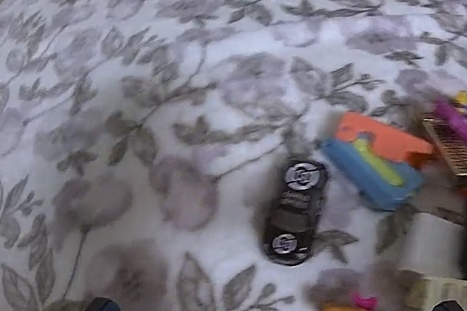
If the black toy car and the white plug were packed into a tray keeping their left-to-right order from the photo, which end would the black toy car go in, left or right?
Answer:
Left
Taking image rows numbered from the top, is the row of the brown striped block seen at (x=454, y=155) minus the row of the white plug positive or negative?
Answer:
Negative
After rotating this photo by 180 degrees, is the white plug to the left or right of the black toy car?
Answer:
Left
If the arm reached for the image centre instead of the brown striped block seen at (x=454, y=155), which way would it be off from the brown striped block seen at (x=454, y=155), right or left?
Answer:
Left
